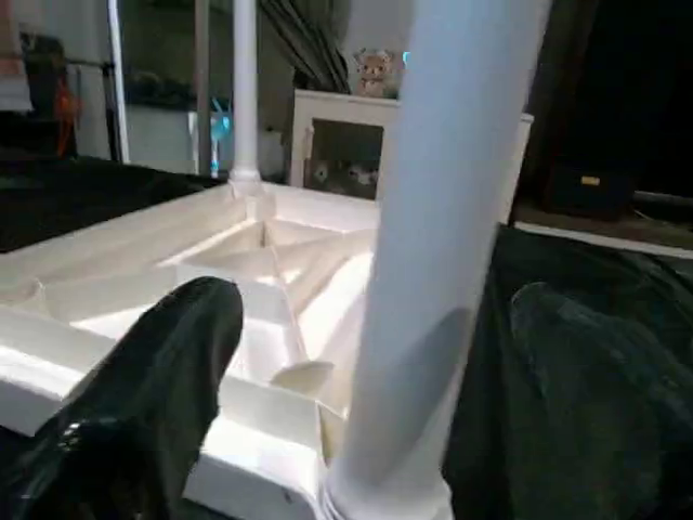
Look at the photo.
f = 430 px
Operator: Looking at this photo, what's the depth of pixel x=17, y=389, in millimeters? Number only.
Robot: 219
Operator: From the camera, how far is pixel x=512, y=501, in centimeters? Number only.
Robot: 20.8
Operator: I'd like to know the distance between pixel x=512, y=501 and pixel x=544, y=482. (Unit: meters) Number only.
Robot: 0.025
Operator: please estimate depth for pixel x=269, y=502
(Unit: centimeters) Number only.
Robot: 18.6
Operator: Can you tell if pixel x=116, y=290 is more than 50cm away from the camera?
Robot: No
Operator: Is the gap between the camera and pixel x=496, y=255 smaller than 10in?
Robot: No
